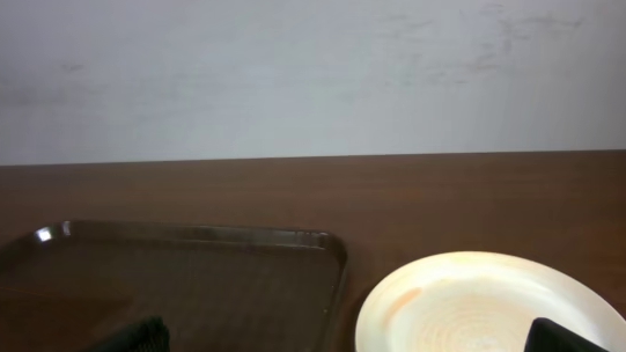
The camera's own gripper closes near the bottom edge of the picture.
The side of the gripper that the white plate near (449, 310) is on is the right.
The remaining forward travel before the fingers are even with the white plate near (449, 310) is 17.3 cm.
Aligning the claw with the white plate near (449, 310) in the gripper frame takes 8.6 cm right and 14.4 cm down.
